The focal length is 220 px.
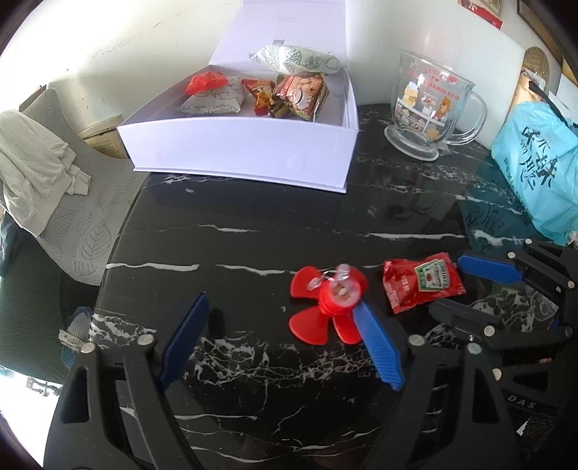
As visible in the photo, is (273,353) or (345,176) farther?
(345,176)

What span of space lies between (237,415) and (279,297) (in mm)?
77

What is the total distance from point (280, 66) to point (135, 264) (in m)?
0.256

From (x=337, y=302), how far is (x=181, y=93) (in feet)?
1.020

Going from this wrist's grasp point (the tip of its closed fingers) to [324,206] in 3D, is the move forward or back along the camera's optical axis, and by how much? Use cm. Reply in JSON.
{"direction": "forward", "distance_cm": 4.2}

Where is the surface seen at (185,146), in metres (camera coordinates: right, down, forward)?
(-0.085, -0.074, 0.170)

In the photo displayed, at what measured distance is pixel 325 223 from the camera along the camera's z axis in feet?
0.536

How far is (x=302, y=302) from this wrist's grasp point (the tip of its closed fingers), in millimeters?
15

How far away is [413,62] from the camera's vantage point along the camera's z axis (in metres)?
0.139

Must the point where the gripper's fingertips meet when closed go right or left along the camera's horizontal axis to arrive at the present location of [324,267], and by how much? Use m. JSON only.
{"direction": "right", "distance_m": 0.028}

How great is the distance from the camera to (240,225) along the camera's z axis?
163 mm

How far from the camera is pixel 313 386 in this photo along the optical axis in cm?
10.0

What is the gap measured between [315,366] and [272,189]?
137mm

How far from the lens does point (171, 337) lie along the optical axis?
6.9 cm

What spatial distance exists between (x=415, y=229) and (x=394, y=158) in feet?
0.321

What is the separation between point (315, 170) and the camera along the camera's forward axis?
0.554ft

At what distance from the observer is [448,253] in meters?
0.145

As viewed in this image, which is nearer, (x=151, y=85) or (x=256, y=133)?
(x=256, y=133)

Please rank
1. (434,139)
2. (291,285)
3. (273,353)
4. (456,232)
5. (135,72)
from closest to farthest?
(273,353)
(291,285)
(456,232)
(434,139)
(135,72)

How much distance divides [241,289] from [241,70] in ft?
1.104

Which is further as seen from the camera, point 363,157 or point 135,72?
point 135,72

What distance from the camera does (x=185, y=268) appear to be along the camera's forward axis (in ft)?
0.466

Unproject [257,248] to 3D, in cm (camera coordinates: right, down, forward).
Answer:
(-1.7, 1.1, 15.1)

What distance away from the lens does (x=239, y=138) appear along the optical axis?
0.512 ft

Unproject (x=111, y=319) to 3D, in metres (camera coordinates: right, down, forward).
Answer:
(-0.124, 0.063, 0.116)

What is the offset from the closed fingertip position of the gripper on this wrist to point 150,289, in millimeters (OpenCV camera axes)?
(-92, 5, 1)

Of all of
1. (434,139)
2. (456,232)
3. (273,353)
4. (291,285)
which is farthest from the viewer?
(434,139)
